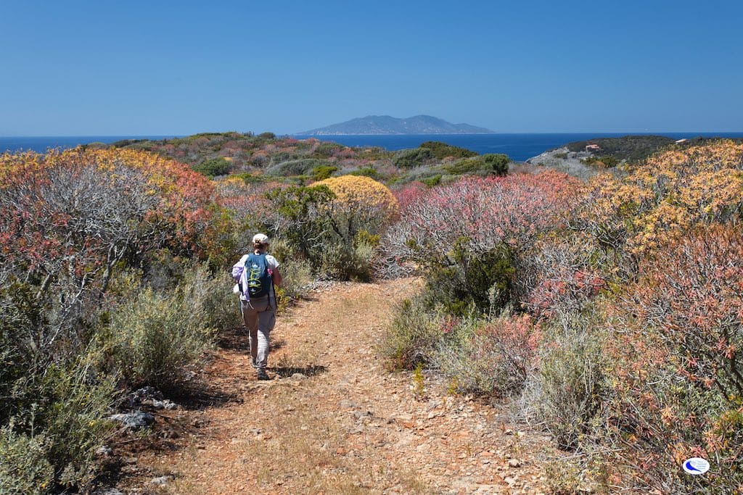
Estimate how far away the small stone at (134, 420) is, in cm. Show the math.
Edges: (110, 420), (151, 414)
Real size ≈ 35.4 cm
Apparent size = √((151 − 110)² + (420 − 414)²) = 41 px
Focal length ≈ 530 px
Depth = focal length × real size / apparent size = 530 × 35.4 / 41 = 457.6 cm
